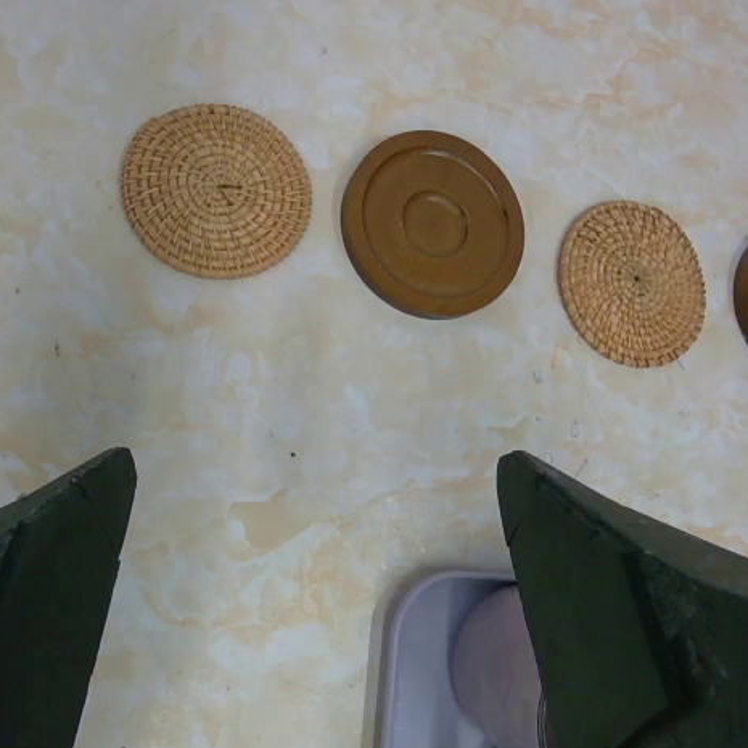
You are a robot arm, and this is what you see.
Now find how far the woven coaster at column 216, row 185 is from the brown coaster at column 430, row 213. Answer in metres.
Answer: around 0.121 metres
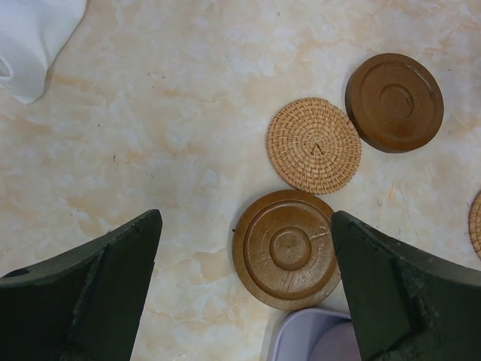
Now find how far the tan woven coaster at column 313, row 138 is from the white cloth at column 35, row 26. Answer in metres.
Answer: around 0.271 metres
